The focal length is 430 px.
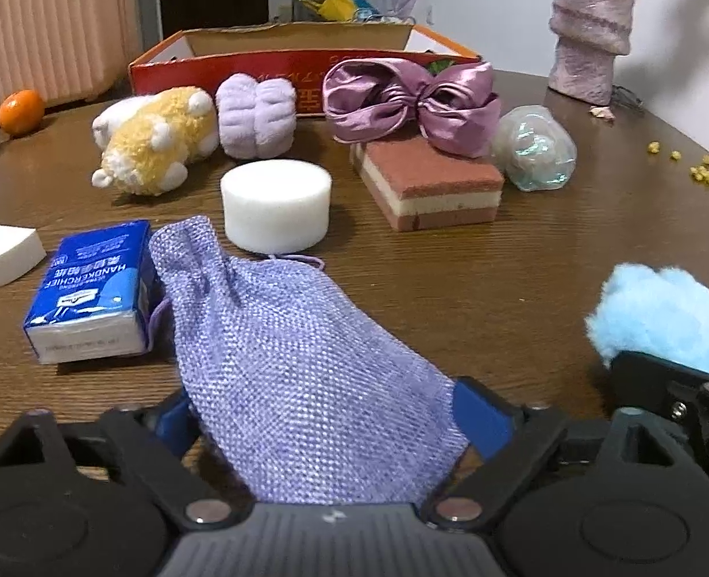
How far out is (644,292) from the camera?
13.9cm

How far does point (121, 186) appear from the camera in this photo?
0.253 m

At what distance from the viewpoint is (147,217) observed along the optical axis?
0.846 feet

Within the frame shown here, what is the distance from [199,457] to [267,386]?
0.154 ft

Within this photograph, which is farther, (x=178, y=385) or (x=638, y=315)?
(x=178, y=385)

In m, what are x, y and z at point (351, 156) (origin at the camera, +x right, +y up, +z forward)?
(-0.002, 0.100, 0.316)

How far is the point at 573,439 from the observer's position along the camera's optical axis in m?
0.082

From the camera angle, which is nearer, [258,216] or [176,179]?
[258,216]

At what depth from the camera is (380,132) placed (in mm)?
271

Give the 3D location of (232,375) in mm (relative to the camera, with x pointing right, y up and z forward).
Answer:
(-37, -26, 124)

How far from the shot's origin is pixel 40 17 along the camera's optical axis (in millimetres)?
356

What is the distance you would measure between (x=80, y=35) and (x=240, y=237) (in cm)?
44.3

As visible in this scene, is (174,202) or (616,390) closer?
(616,390)

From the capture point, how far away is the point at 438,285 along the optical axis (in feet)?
0.726

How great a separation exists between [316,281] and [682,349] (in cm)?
13.6

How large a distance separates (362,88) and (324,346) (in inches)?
8.07

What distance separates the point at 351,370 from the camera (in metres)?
0.129

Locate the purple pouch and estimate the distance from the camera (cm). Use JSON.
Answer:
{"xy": [292, 355], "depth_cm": 12.8}

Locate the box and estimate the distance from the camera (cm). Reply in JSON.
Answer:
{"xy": [303, 50], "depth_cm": 33.7}
